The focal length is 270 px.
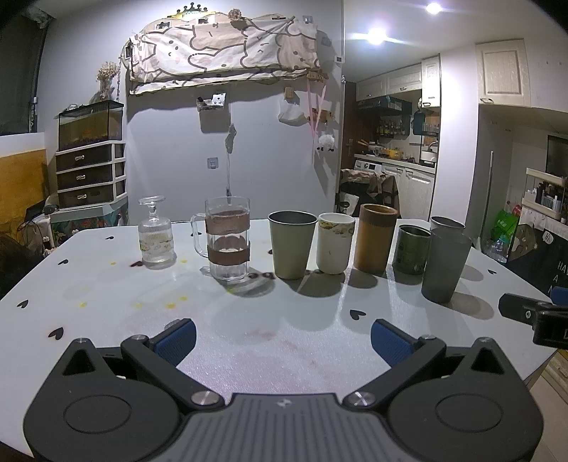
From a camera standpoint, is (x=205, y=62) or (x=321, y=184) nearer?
(x=205, y=62)

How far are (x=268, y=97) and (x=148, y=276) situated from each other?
109.9cm

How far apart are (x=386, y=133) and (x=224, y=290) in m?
3.547

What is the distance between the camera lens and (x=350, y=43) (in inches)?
68.38

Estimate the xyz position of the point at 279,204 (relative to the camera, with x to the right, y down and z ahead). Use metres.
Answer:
(-0.020, -0.286, 1.378)

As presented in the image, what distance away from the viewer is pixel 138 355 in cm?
7.5

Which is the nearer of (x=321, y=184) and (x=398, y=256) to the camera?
(x=398, y=256)

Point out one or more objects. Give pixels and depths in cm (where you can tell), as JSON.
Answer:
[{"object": "olive cup", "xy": [291, 245], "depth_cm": 42.1}, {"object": "small ribbed stemmed glass", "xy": [156, 235]}, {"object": "brown cup", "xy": [376, 238], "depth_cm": 45.5}, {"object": "green tin", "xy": [411, 251], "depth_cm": 46.8}, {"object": "white table", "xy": [107, 284], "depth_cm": 39.4}, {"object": "white cup", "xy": [334, 243], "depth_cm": 43.9}]

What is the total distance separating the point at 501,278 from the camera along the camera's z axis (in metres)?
0.467

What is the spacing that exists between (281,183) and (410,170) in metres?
1.567

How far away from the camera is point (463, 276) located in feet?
1.570

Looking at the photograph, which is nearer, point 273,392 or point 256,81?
point 273,392

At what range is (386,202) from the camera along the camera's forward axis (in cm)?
154.9

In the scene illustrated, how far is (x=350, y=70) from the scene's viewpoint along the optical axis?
250.5cm

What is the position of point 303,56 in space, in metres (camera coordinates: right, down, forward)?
(0.097, -0.991, 1.018)

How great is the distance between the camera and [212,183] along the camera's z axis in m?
1.267

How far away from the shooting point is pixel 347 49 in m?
1.879

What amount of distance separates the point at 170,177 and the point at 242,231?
1.001m
